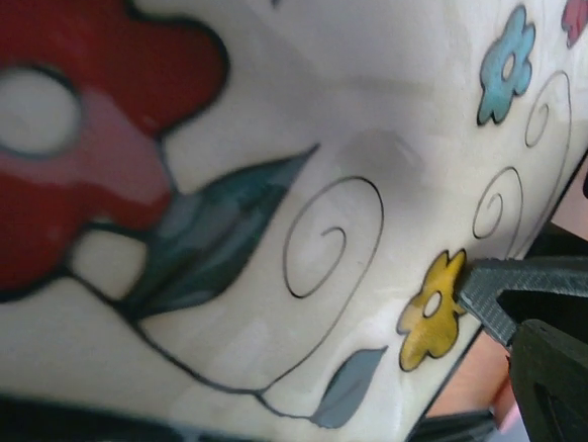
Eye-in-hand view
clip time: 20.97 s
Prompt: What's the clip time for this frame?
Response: 20.97 s

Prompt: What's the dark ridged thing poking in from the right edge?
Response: It looks like one of the gripper's own fingers, with a ridged tip.

Prompt: what's the forward distance to the yellow flower at (432, 308) from the fingertips along the gripper's axis
Use centimetres. Reply in plain English.
Response: In the gripper's forward direction, the gap from the tips to the yellow flower at (432, 308) measures 4.7cm.

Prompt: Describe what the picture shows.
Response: A tilted close-up of a glossy cream surface painted with colorful flowers, leaves and thin spirals, with a dark gripper at the right edge.

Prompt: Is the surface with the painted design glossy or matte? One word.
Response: Glossy

